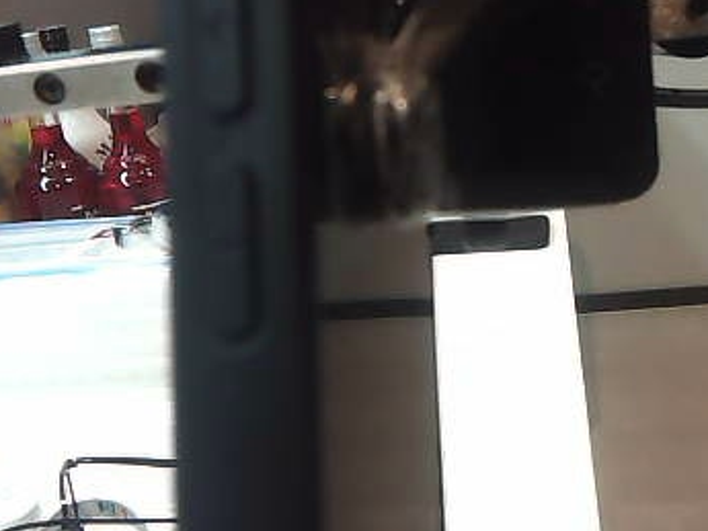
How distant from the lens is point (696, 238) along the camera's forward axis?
2366 millimetres

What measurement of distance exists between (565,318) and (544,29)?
723 mm

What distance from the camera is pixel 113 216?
99.6 cm

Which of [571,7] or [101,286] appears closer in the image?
[571,7]

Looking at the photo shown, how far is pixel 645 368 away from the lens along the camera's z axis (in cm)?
218.1

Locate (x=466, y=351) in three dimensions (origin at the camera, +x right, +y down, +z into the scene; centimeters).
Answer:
(9.8, 7.5, 80.8)

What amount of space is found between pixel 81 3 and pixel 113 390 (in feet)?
2.44

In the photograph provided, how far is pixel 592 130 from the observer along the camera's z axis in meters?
0.14

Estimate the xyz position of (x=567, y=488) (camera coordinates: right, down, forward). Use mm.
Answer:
(141, 148, 611)

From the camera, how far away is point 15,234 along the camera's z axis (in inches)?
35.94

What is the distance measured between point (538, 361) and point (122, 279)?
35.0 centimetres

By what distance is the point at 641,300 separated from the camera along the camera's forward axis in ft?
8.10

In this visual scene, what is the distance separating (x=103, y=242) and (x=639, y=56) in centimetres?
76.1

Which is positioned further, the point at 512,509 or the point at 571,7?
the point at 512,509

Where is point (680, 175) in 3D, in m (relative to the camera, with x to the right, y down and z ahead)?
(0.830, -0.229, 2.295)

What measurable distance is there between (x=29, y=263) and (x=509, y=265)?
45.8 centimetres

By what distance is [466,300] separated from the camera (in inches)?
35.52

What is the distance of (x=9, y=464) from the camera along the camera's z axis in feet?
2.49

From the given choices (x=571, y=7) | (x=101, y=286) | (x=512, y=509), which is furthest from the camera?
(x=101, y=286)

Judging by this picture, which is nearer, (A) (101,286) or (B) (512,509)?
(B) (512,509)

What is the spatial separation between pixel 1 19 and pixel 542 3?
3.879ft

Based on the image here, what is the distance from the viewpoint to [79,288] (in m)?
0.80

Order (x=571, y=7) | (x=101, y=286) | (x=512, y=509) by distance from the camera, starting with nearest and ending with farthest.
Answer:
(x=571, y=7), (x=512, y=509), (x=101, y=286)
